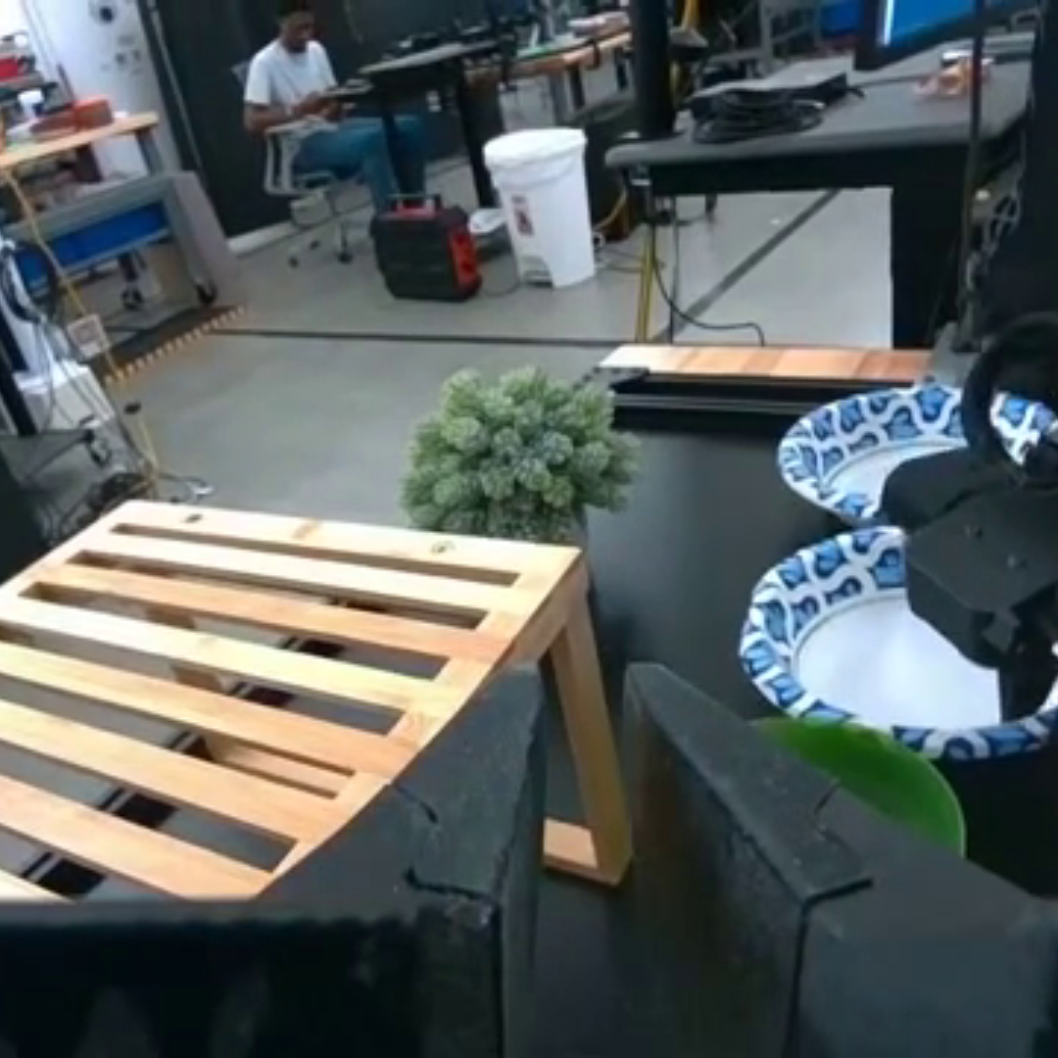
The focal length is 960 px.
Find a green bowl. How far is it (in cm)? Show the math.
Pixel: (889, 777)
Edge pixels: (785, 717), (962, 820)
Size in pixels = sqrt((962 - 785)^2 + (820 - 717)^2) = 205 px
True size ≈ 8.3 cm
Distance = focal length * true size / size in pixels = 960 * 8.3 / 205 = 38.9 cm
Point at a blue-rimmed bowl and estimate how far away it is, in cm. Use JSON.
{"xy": [850, 662], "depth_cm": 52.3}
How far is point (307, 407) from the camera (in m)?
3.554
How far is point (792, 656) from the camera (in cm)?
51.3
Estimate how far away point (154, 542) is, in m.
0.429
